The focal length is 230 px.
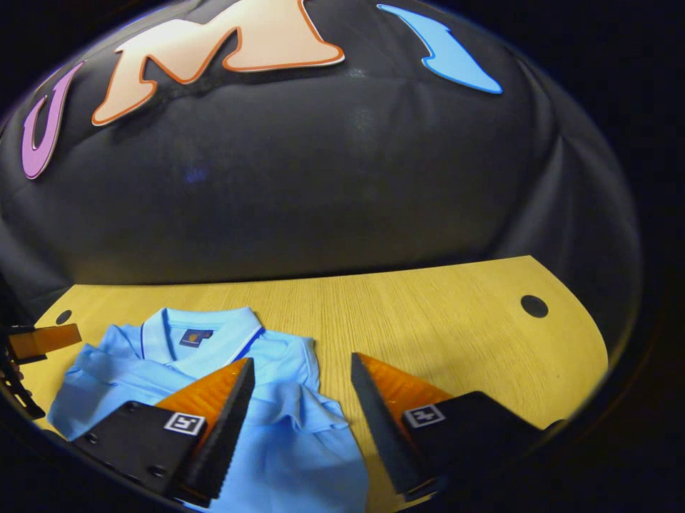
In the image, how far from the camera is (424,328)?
233 mm

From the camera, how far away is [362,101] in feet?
0.70

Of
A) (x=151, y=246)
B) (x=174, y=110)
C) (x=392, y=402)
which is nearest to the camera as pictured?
(x=392, y=402)

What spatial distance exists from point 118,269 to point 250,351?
312 millimetres

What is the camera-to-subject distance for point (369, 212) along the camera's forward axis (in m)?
0.29

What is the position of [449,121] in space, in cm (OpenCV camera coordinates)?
(16.0, -20.9, 23.9)

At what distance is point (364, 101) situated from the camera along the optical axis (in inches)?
8.37

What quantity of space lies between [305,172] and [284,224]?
78 millimetres

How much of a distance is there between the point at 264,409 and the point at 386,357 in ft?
0.41

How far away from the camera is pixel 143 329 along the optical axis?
0.20 metres

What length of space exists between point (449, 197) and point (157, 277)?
0.47 metres

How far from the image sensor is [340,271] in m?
0.33

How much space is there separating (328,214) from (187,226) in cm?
18.8

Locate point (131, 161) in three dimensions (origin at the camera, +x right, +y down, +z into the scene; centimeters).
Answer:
(-26.4, -14.9, 17.4)

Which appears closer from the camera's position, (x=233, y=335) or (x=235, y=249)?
(x=233, y=335)

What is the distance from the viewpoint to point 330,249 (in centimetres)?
30.7

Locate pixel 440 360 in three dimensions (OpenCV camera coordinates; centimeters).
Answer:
(10.3, 11.3, 19.1)

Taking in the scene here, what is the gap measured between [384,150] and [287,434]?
0.34 m

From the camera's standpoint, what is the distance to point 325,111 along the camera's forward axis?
212 millimetres

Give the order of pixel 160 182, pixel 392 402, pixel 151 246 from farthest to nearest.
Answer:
pixel 151 246, pixel 160 182, pixel 392 402

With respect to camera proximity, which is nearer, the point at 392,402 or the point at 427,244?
the point at 392,402

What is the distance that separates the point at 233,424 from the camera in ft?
0.23

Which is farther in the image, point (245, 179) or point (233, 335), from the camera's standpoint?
point (245, 179)
